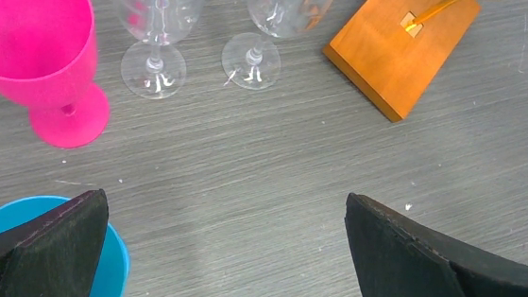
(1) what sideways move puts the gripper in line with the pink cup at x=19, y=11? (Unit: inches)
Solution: left by 5.7
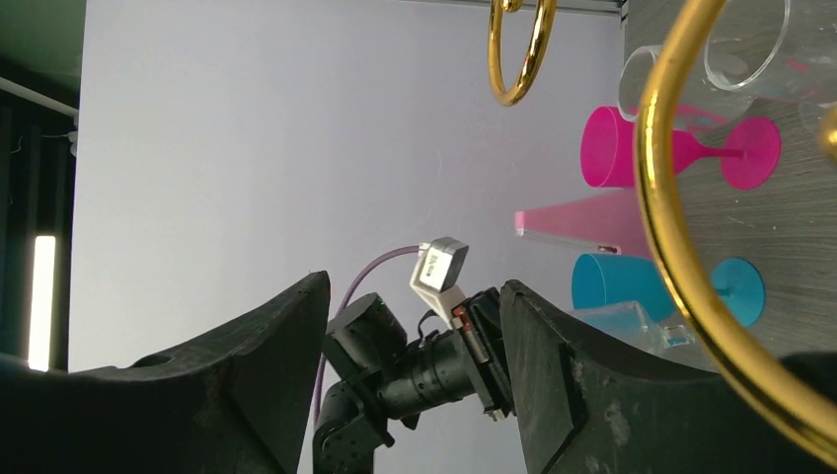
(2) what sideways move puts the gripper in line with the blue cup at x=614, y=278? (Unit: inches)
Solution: right by 7.5
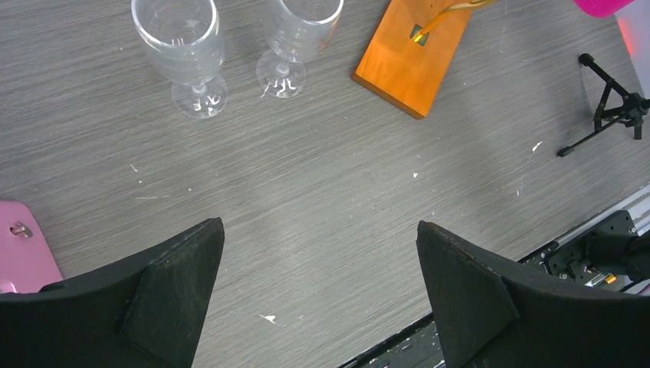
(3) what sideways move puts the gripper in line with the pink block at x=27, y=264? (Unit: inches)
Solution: left by 11.3
